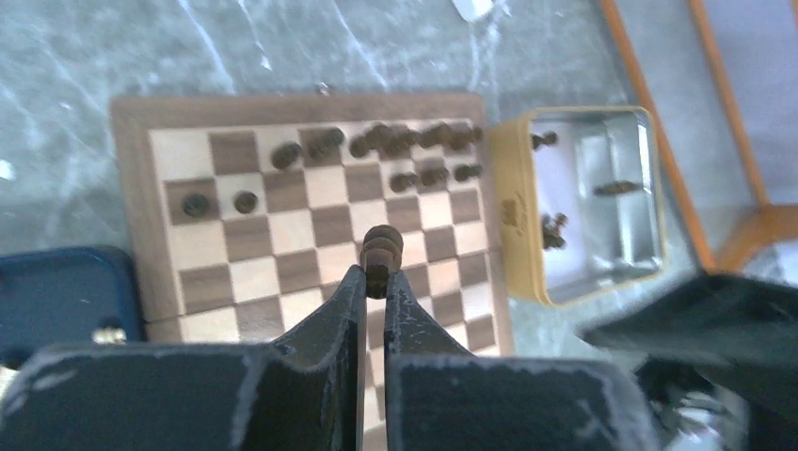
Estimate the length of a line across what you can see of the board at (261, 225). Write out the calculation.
True span ≈ 28.3 cm
Endpoints: (131, 227), (494, 224)
Span in pixels = √((494 - 131)² + (227 - 224)²) = 363 px
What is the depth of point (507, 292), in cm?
38.2
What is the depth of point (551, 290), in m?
0.435
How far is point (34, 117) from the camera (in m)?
0.252
